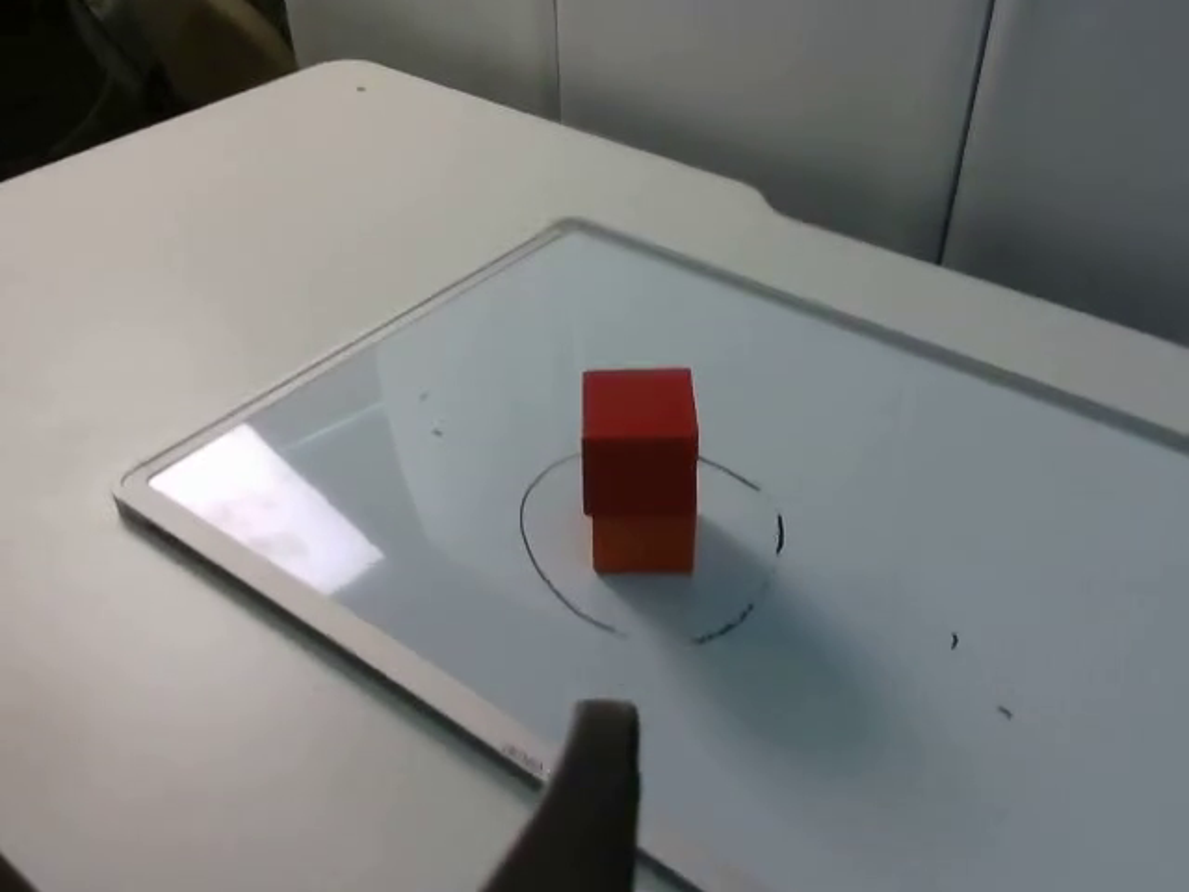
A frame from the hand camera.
Measured from the camera's view, what's the offset of the hand-drawn black circle seen at (719, 612) from the whiteboard seen at (911, 679) in left/right, up/down and forward/back?
a) right: 8.0 centimetres, then down: 2.6 centimetres, then forward: 3.0 centimetres
b) right: 8.0 centimetres, then up: 2.6 centimetres, then forward: 3.0 centimetres
c) left: 8.0 centimetres, then down: 2.6 centimetres, then forward: 3.0 centimetres
d) left: 8.0 centimetres, then up: 2.6 centimetres, then forward: 3.0 centimetres
d) left: 8.0 centimetres, then up: 2.6 centimetres, then forward: 3.0 centimetres
In the wrist camera image, does the red cube seen at (638, 409) need to be moved right or left to be at the whiteboard seen at (911, 679)?
a) right
b) left
a) right
To head to the whiteboard seen at (911, 679), should the red cube seen at (638, 409) move down or up in the image?
a) up
b) down
b) down
